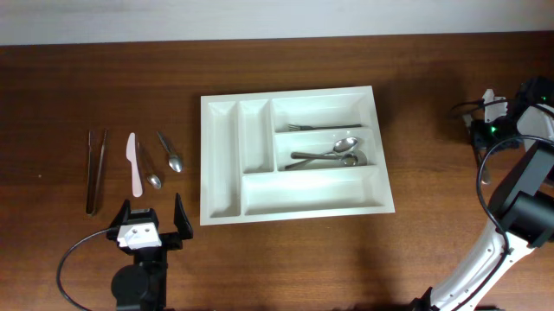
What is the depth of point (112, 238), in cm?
71.5
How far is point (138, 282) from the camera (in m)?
0.60
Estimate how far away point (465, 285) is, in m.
0.64
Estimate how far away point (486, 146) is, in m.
0.89
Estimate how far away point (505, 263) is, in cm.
60.0
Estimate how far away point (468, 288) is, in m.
0.64
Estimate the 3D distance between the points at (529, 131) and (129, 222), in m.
0.74
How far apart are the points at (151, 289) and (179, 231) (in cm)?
13.3
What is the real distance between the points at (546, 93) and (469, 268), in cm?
40.6
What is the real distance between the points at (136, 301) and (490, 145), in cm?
78.8
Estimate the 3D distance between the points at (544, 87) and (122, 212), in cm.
85.4
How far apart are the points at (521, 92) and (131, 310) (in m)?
0.84
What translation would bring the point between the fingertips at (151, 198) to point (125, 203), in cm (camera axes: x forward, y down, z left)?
-1.4, 0.8, 4.7
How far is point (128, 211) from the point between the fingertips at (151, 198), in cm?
5.1
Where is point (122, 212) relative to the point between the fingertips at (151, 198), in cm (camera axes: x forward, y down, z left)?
-3.3, 2.4, 4.4
